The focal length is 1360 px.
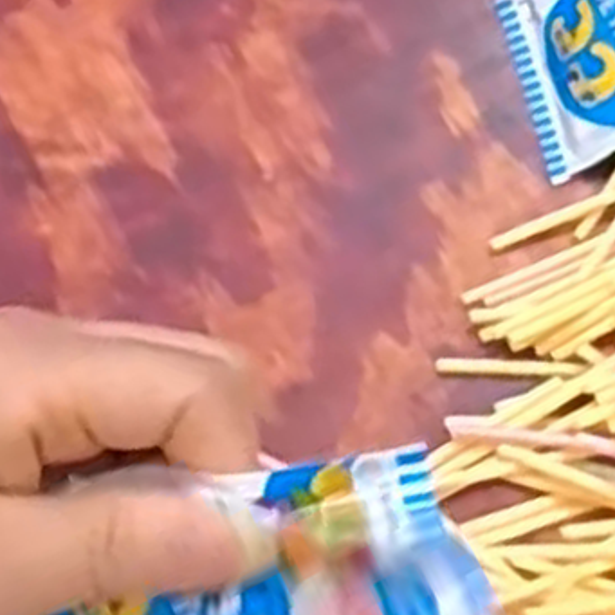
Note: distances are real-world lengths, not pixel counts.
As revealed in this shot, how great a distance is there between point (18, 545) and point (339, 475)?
0.206ft

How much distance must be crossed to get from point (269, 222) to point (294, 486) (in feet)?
0.509

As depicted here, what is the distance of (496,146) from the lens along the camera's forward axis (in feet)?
1.360

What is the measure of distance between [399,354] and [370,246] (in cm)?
3.5

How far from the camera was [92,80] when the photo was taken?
1.429 ft

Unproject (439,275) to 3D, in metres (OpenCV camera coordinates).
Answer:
(0.039, -0.010, 0.403)

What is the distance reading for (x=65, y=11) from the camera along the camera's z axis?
1.454 ft

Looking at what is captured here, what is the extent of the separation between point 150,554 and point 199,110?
0.191m

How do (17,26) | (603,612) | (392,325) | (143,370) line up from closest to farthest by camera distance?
(143,370) → (603,612) → (392,325) → (17,26)

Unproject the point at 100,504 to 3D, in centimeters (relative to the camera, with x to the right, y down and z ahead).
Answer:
(-4.1, 3.9, 27.4)

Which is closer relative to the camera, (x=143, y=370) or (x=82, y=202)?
(x=143, y=370)

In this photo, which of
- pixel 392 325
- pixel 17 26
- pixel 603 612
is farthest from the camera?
pixel 17 26

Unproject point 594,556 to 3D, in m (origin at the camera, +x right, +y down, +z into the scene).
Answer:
(0.076, 0.066, 0.361)

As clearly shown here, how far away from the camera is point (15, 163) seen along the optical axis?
1.394 feet

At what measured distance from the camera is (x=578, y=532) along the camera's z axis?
368mm

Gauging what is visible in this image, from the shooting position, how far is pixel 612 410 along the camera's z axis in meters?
0.371

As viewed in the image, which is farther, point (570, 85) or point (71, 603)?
point (570, 85)

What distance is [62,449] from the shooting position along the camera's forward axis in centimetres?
27.6

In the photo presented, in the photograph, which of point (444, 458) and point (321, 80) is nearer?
point (444, 458)

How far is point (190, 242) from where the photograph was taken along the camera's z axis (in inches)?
16.32

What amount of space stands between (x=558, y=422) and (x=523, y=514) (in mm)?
27

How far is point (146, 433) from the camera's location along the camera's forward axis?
276 millimetres

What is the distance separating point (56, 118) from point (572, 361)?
17.8 cm
